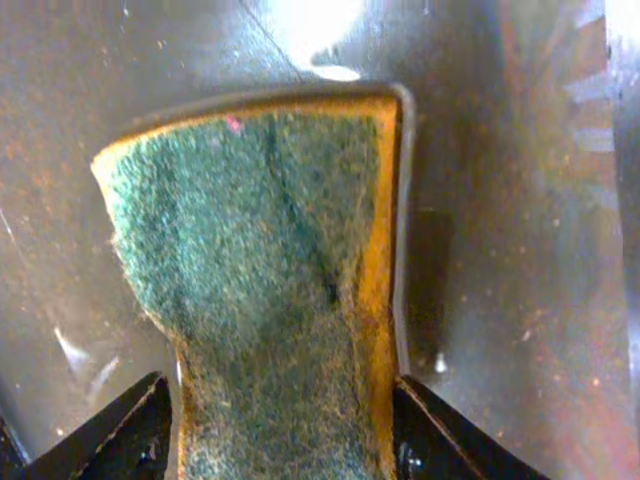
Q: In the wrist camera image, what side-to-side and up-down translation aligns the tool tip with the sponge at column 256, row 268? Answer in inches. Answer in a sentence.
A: I'd say 0.1 in to the left and 1.3 in up.
